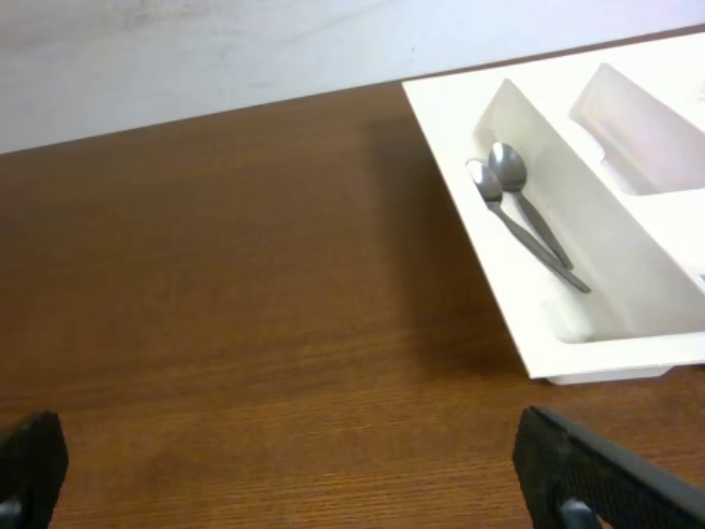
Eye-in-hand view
Question: Estimate how much forward motion is left before the fingertips draw even with the shiny steel cutlery handle seen at (519, 232). In millimetres, please.
Answer: 244 mm.

Question: Should the jaws be shifted right to match up with the shiny steel cutlery handle seen at (519, 232)?
Answer: Yes.

Question: you're the gripper. is the spoon seen at (505, 162) less than 500 mm from your fingertips?
Answer: Yes.

